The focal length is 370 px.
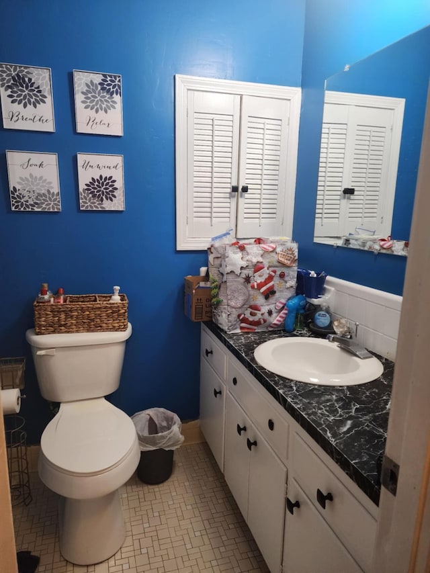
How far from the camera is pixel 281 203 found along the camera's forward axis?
216 cm

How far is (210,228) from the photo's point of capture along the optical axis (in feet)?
6.79

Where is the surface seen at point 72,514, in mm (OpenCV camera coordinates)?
(-581, 929, 1504)

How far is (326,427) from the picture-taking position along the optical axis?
3.22 ft

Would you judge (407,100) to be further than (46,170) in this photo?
No

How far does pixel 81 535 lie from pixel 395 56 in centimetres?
224

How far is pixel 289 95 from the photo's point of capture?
2.03 metres

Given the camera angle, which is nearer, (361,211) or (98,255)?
(361,211)

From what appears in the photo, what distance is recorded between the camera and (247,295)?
1746 millimetres

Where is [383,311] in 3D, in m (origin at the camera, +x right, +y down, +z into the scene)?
(0.67, 0.10, 1.46)

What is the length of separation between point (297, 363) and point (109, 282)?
1.06m

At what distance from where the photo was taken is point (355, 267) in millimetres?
1650

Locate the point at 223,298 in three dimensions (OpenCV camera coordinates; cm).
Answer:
(4, 6, 175)

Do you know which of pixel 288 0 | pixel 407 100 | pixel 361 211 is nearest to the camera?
pixel 407 100

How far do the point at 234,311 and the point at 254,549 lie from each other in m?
1.02

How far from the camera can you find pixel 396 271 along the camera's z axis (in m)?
1.42

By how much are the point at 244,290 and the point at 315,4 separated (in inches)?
59.3

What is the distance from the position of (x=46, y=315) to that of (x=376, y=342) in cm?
146

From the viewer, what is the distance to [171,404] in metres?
2.21

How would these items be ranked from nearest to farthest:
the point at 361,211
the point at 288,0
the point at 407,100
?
the point at 407,100 < the point at 361,211 < the point at 288,0

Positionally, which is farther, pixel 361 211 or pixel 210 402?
pixel 210 402

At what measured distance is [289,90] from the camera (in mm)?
2027

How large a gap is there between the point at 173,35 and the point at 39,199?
1.04 meters
